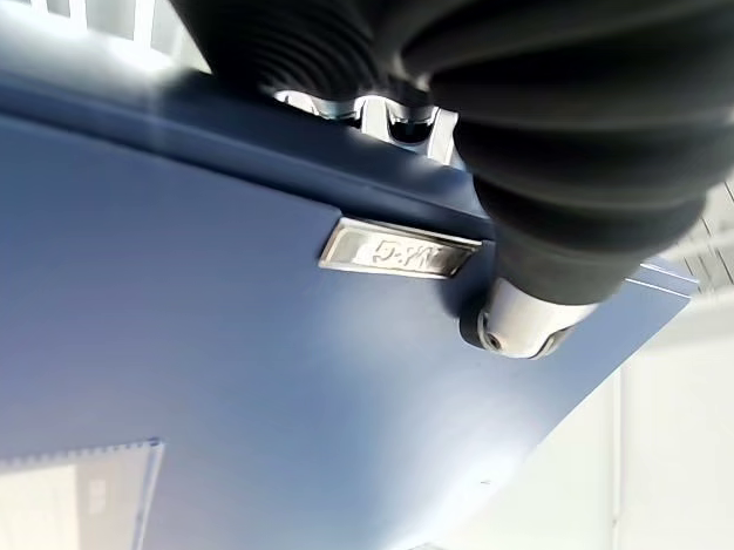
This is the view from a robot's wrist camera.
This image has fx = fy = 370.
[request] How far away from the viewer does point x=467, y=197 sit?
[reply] About 9.9 centimetres
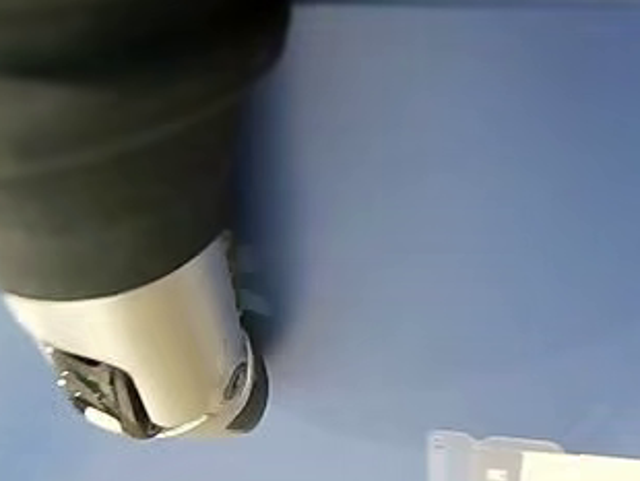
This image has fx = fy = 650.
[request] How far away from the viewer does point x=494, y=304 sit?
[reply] About 10.3 centimetres
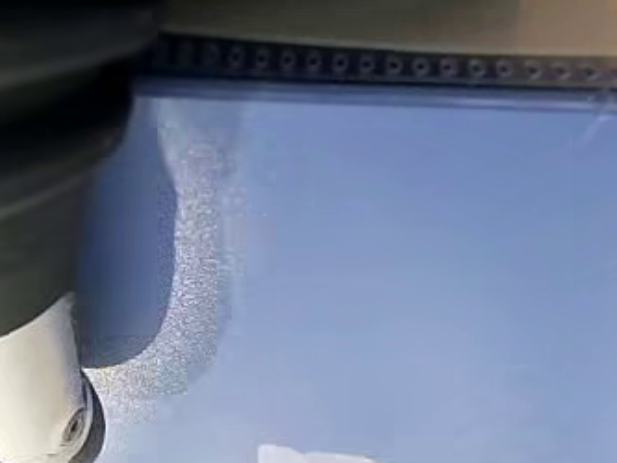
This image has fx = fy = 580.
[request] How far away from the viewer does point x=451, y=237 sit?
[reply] About 8.9 centimetres
